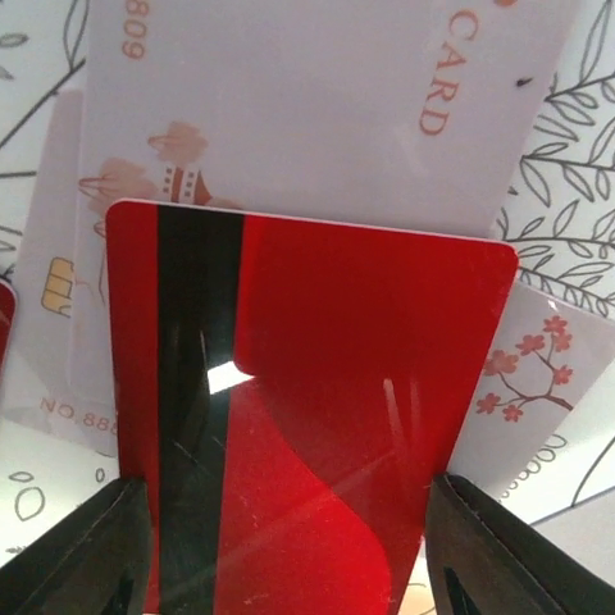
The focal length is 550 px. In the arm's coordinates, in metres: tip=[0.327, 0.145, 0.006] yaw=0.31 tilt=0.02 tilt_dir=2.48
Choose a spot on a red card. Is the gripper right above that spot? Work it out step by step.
Red card: pixel (287, 461)
Where the gripper would land: (295, 508)
Gap right in the picture: about -0.002 m
Gap up in the picture: about 0.010 m
Picture right, in the arm's axes = (cos(yaw), sin(yaw)) = (cos(0.31), sin(0.31)) = (0.952, 0.305)
Picture up, in the arm's axes = (-sin(yaw), cos(yaw)) = (-0.305, 0.952)
Move = gap right * picture right + gap up * picture up = -0.002 * (0.952, 0.305) + 0.010 * (-0.305, 0.952) = (-0.005, 0.009) m
Goal = tip + move = (0.327, 0.145) + (-0.005, 0.009) = (0.322, 0.154) m
Distance to move = sqrt((-0.005)^2 + 0.009^2) = 0.010 m
Lined up (within 0.02 m)? 0.010 < 0.02, so yes
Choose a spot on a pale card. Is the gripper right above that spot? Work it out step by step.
Pale card: pixel (260, 112)
Where the gripper would land: (295, 508)
Gap right in the picture: about -0.004 m
Gap up in the picture: about 0.064 m
Picture right, in the arm's axes = (cos(yaw), sin(yaw)) = (cos(0.31), sin(0.31)) = (0.952, 0.305)
Picture up, in the arm's axes = (-sin(yaw), cos(yaw)) = (-0.305, 0.952)
Move = gap right * picture right + gap up * picture up = -0.004 * (0.952, 0.305) + 0.064 * (-0.305, 0.952) = (-0.023, 0.060) m
Goal = tip + move = (0.327, 0.145) + (-0.023, 0.060) = (0.304, 0.205) m
Distance to move = sqrt((-0.023)^2 + 0.060^2) = 0.064 m
Lined up (within 0.02 m)? 0.064 >= 0.02, so no
